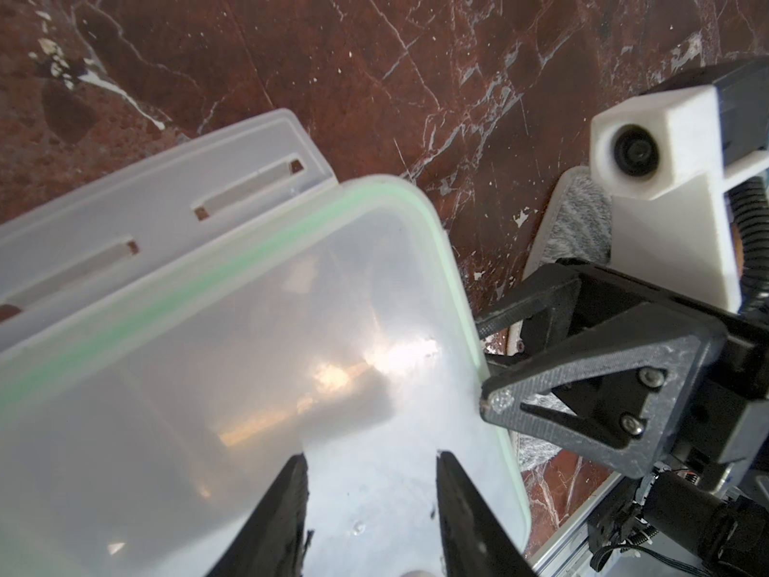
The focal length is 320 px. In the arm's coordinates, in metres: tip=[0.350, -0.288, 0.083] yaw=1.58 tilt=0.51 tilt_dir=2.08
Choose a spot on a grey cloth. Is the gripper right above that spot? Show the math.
Grey cloth: pixel (573, 233)
Going straight down, the gripper lands at: (299, 355)
Offset right in the image ≈ 0.204 m
Offset up in the image ≈ 0.052 m
Image right, in the arm's axes = (cos(yaw), sin(yaw)) = (cos(1.58), sin(1.58)) = (-0.009, 1.000)
Image up, in the arm's axes = (-sin(yaw), cos(yaw)) = (-1.000, -0.009)
Move = offset right · image right + offset up · image up = 0.204 · (-0.009, 1.000) + 0.052 · (-1.000, -0.009) = (-0.054, 0.204) m
New position = tip + move = (0.350, -0.288) + (-0.054, 0.204) = (0.296, -0.084) m
Length of the move = √((-0.054)² + 0.204²) = 0.211 m
Lined up (within 0.02 m)? 0.211 ≥ 0.02, so no
